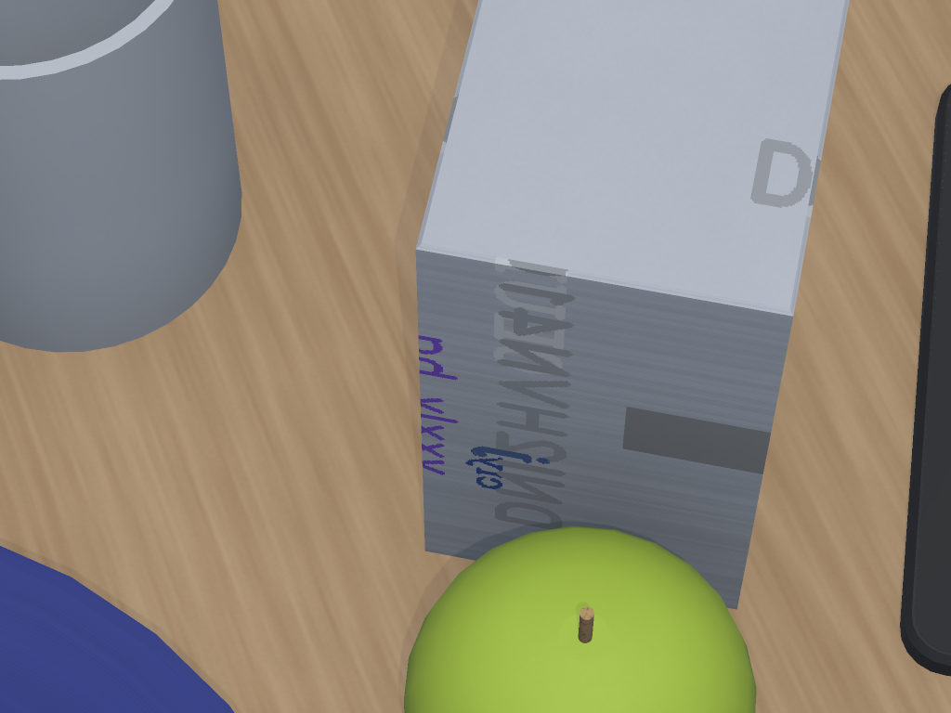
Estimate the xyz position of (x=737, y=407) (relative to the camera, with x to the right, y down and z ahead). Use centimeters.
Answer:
(4.6, 0.9, 51.7)

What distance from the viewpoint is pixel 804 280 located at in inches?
24.71

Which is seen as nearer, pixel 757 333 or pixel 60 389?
pixel 757 333

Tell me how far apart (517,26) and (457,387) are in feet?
0.219

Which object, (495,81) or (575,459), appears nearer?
(495,81)

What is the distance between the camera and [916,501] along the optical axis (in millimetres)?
594

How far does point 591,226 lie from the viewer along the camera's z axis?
494 millimetres

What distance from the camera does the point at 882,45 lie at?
0.658 metres

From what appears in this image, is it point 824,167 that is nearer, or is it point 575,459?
point 575,459

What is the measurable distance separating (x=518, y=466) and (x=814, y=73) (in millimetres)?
97

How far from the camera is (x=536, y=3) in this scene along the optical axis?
517mm

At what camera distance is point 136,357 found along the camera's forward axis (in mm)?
618

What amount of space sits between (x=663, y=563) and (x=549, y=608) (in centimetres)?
2.6

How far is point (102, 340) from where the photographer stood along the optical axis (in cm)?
61.6

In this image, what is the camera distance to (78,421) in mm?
611

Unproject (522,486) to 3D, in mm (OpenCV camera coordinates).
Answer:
(9, 25, 562)

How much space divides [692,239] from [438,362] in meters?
0.058
